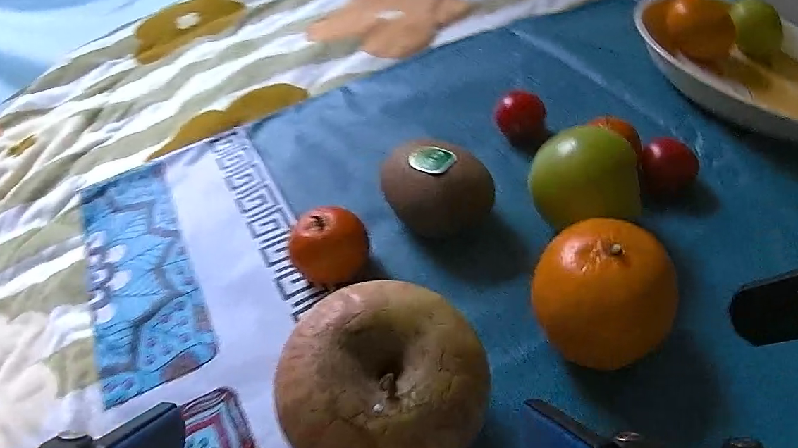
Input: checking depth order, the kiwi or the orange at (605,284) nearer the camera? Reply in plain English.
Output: The closer one is the orange.
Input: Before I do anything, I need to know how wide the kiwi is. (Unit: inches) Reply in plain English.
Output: I'd say 1.9 in.
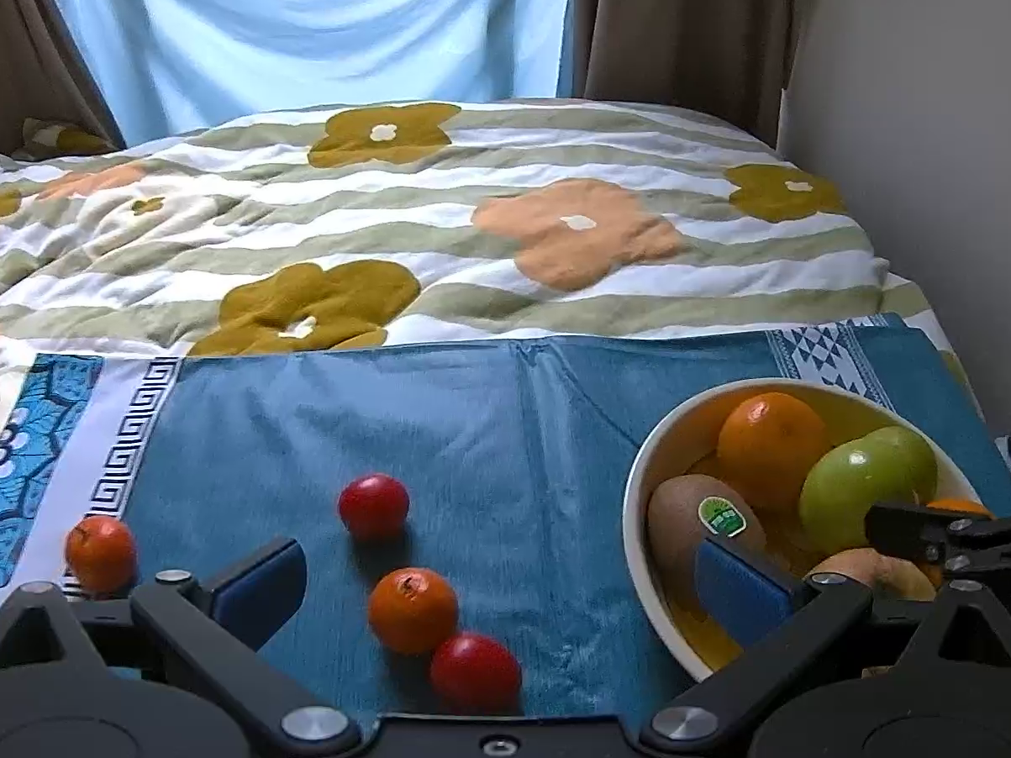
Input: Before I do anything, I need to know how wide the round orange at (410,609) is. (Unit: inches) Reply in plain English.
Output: I'd say 1.4 in.
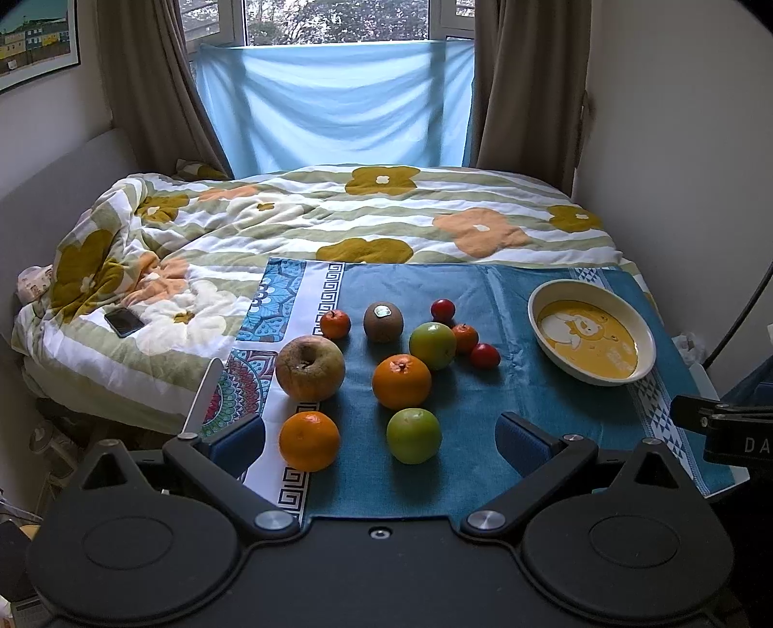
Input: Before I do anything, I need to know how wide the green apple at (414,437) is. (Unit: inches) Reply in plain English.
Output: I'd say 2.0 in.
